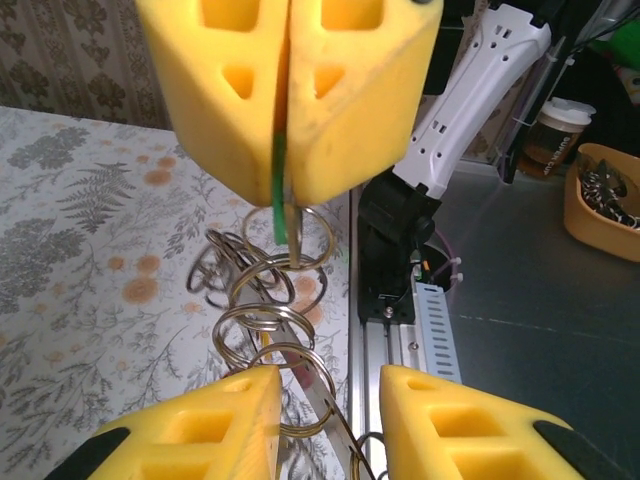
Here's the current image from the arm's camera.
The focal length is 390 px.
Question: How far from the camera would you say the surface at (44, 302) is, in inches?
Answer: 17.3 inches.

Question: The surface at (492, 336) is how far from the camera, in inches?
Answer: 19.4 inches.

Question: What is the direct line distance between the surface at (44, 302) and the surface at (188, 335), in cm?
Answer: 17.0 centimetres.

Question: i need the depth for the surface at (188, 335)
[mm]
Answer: 437 millimetres.

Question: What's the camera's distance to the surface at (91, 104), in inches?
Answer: 29.5 inches.

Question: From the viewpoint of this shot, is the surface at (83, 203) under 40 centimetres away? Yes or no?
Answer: No.

